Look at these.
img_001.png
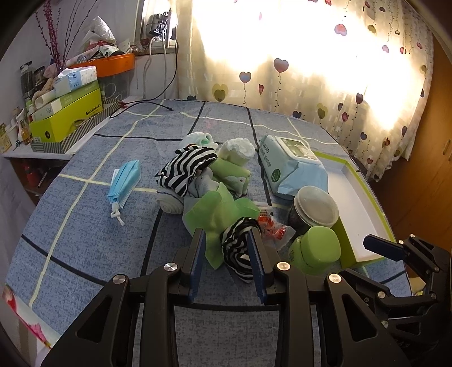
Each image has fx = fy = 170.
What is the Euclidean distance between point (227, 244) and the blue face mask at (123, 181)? 17.4cm
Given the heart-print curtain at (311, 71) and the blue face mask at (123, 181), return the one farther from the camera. the heart-print curtain
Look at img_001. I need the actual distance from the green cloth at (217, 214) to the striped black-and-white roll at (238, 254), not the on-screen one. 5.0cm
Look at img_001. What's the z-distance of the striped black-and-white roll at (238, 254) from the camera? 17.7cm
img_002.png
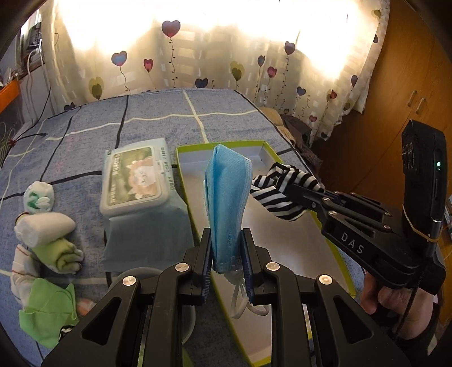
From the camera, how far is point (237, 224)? 10.6cm
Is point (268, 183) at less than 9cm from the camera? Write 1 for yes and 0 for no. 0
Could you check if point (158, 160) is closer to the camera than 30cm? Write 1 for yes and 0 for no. 1
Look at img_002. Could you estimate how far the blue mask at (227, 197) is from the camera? 10.6cm
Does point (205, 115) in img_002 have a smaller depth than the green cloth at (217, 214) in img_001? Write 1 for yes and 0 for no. 0
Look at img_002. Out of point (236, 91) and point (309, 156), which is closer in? point (236, 91)
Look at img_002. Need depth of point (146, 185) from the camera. 14.3cm
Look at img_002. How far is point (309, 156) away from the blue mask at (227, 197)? 70.4cm
